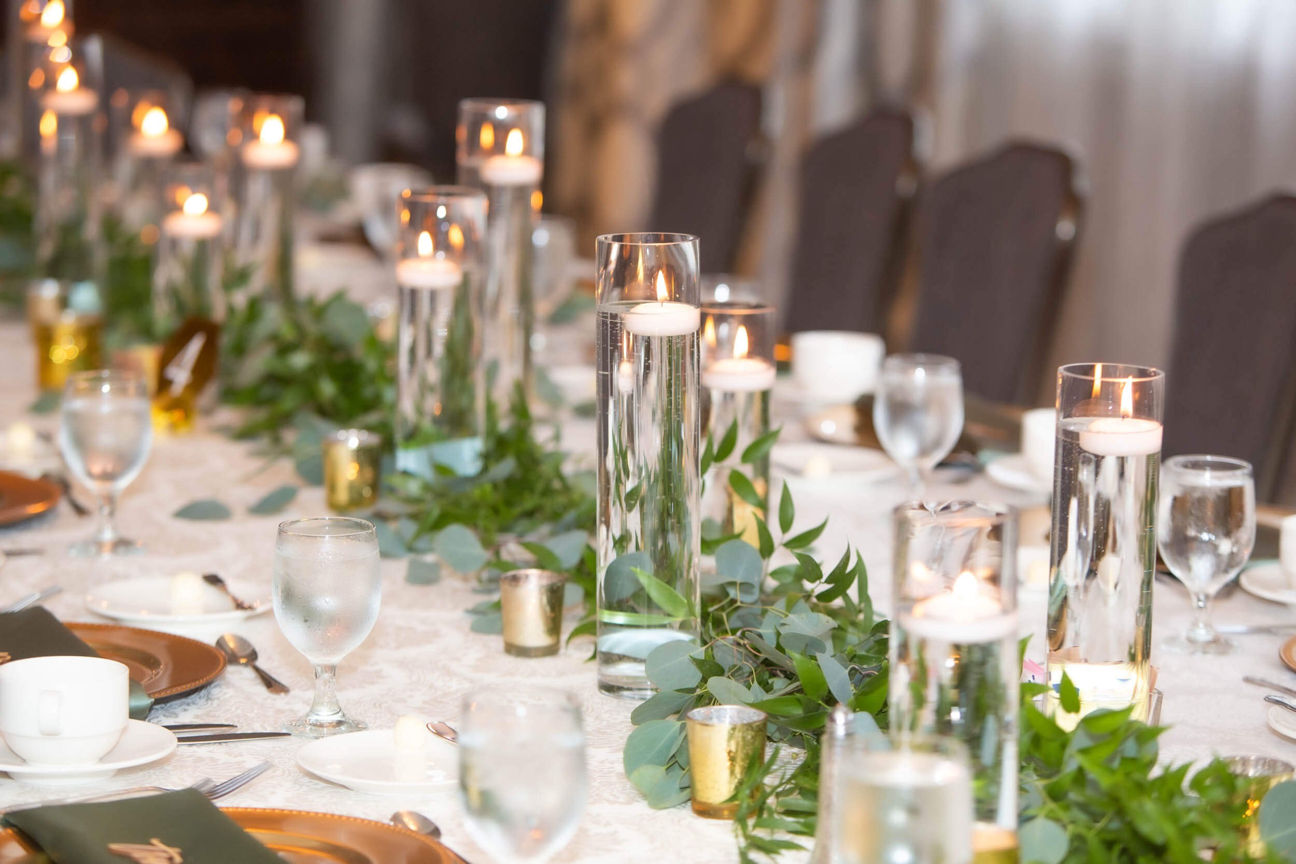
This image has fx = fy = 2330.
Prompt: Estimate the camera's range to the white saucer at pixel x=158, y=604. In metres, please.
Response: 1.98

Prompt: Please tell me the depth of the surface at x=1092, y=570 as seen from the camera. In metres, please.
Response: 1.72

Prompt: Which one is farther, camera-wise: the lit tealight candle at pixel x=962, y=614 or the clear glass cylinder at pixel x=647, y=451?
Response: clear glass cylinder

